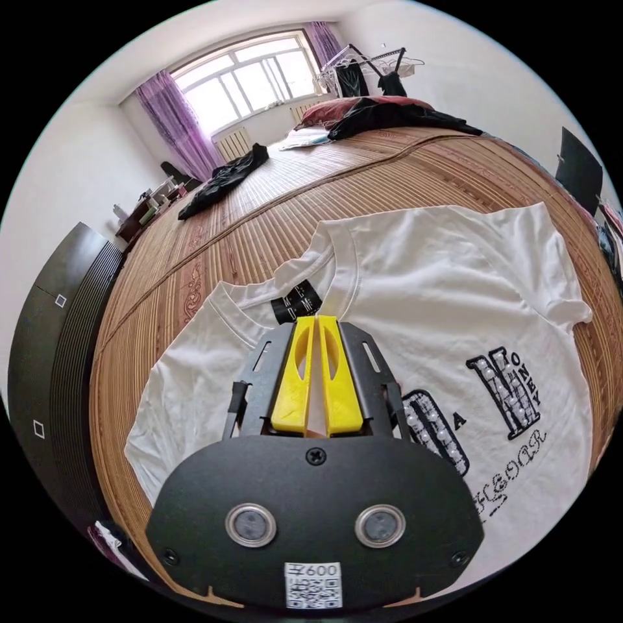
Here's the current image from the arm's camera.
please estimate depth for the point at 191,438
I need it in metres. 0.275 m
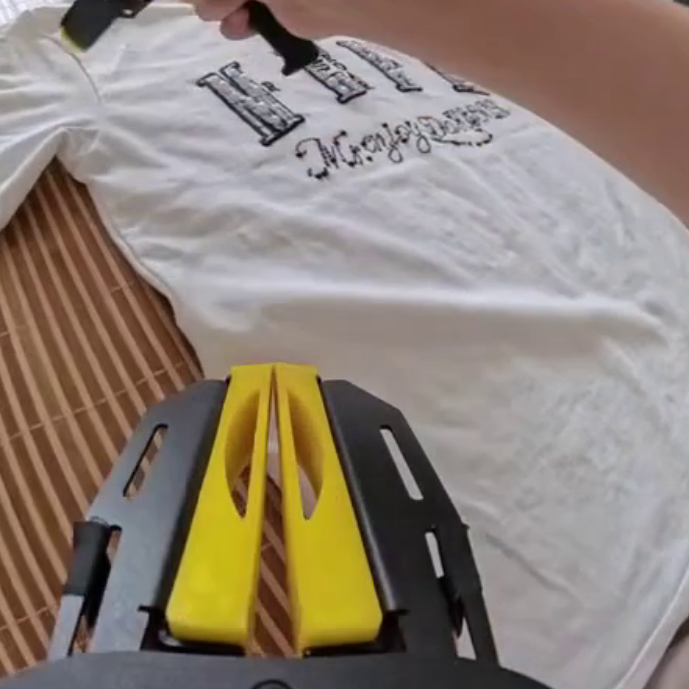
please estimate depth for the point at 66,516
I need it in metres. 0.260 m
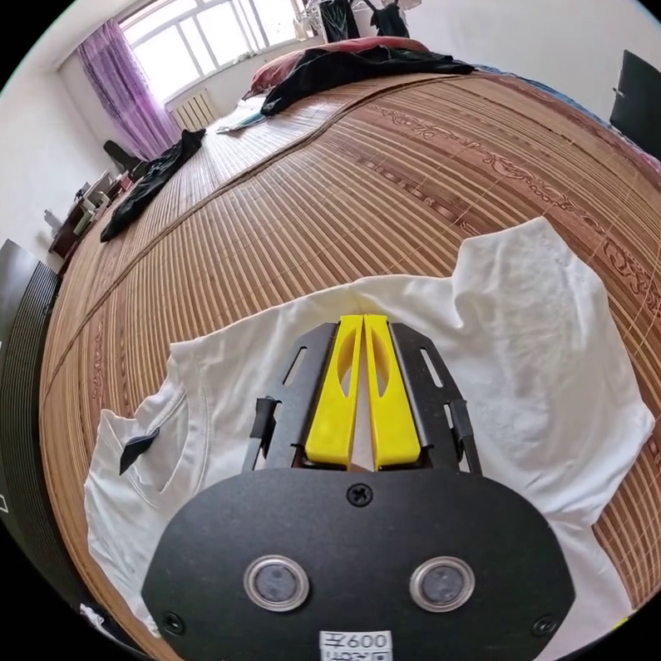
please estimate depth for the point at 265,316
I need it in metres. 0.291 m
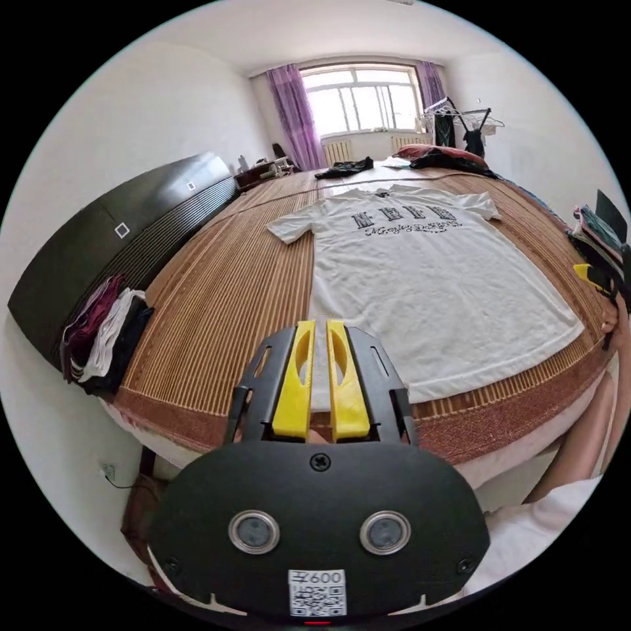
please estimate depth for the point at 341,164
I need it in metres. 1.641 m
